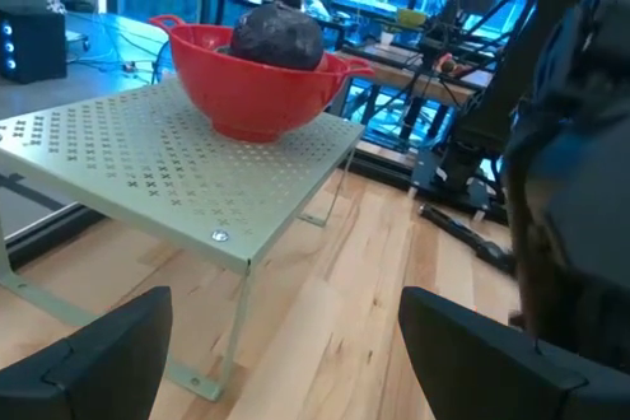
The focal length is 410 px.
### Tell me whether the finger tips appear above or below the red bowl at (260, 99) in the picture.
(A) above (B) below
(B)

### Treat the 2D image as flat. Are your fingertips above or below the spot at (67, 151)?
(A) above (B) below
(B)

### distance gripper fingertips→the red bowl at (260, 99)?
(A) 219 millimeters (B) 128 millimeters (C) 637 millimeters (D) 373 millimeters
(A)

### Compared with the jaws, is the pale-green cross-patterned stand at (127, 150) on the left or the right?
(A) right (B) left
(B)

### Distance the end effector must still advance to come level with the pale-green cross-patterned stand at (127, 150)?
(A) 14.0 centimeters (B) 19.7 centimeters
(B)

